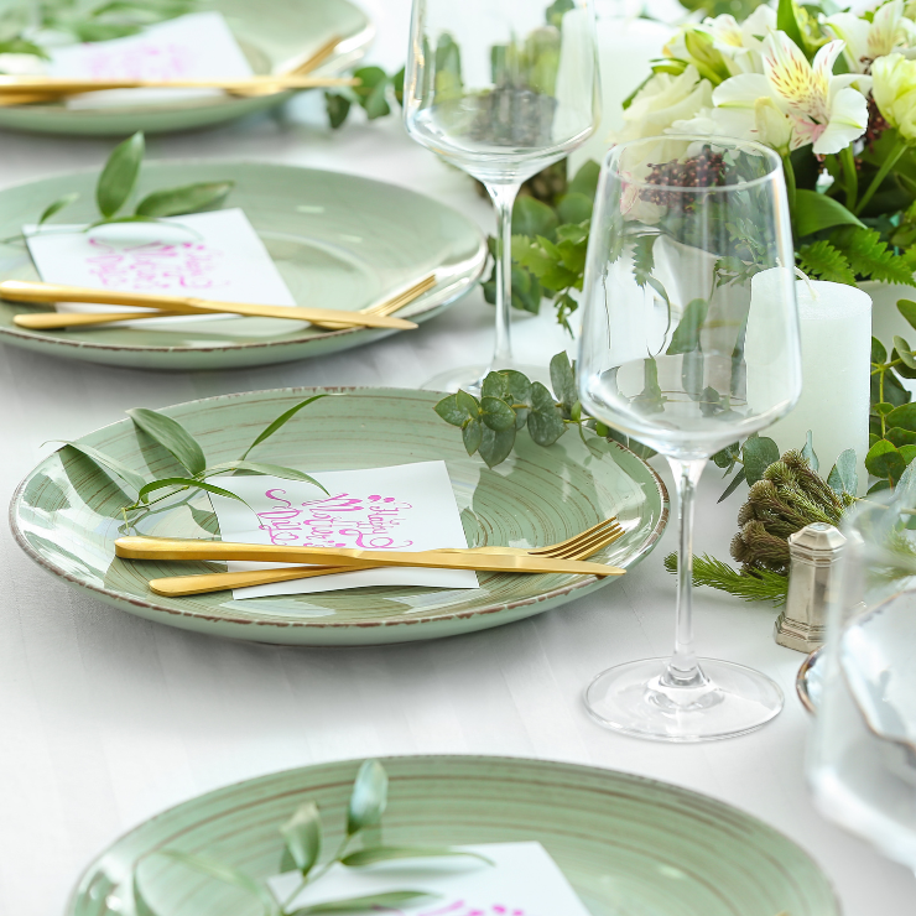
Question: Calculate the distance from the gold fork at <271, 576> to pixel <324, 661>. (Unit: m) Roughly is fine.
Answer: The real-world distance between the gold fork at <271, 576> and pixel <324, 661> is approximately 0.05m.

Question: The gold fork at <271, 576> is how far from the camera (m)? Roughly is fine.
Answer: The distance from the camera to the gold fork at <271, 576> comes out to 0.84m.

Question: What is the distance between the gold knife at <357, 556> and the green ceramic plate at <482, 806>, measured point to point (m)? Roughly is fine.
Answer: The green ceramic plate at <482, 806> lies at a distance from the gold knife at <357, 556> of about 0.16m.

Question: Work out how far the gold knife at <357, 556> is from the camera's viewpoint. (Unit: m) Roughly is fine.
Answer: In this image, the depth of the gold knife at <357, 556> is roughly 0.84m.

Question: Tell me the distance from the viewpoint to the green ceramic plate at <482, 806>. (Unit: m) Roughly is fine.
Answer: The picture puts the green ceramic plate at <482, 806> at a depth of 0.71m.

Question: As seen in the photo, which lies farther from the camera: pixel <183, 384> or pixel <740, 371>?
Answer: Looking at pixel <183, 384> and pixel <740, 371>, the one further back is pixel <183, 384>.

